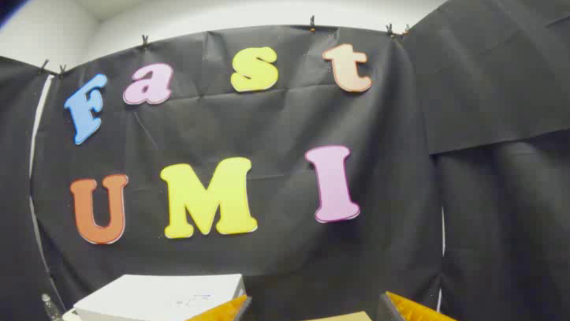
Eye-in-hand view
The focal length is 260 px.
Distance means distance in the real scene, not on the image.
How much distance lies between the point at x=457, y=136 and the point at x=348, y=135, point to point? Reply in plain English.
approx 43.9cm
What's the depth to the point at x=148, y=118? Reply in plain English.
It's about 95.0cm away.
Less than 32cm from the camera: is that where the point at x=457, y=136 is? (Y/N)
N
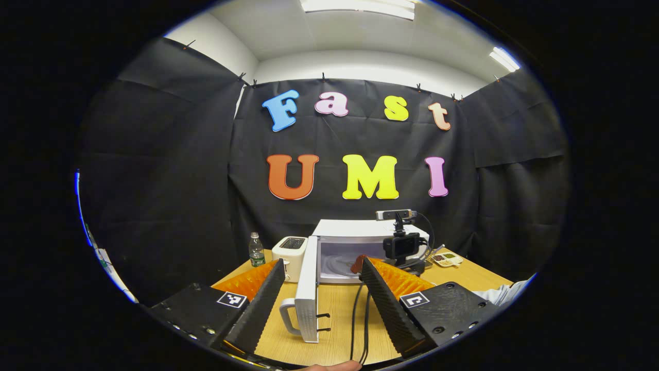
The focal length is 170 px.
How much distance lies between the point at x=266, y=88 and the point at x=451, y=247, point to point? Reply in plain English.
approx 189.8cm
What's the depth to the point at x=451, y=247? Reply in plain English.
It's about 84.0cm away.
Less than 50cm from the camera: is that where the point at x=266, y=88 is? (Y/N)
N
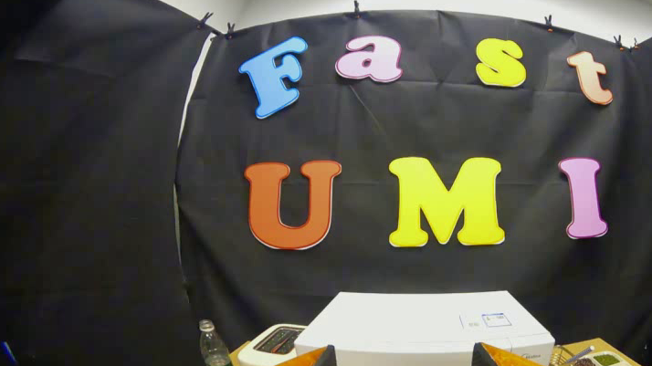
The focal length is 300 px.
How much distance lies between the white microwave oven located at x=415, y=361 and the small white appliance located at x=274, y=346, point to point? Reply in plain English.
approx 30.1cm
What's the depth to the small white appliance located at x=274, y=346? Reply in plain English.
It's about 48.8cm away.
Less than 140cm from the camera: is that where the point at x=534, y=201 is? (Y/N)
Y
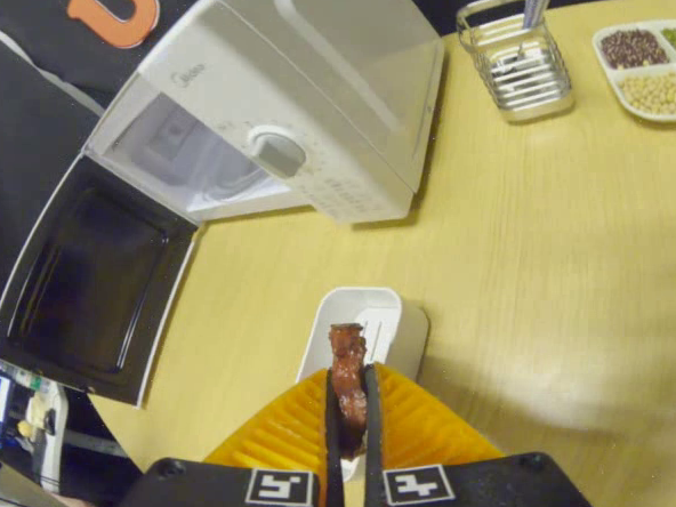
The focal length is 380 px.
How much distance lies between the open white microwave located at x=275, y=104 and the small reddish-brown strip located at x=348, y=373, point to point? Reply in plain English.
approx 17.7cm
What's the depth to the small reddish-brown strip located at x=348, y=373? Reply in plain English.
It's about 13.7cm away.
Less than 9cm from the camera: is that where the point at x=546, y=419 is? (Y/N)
N
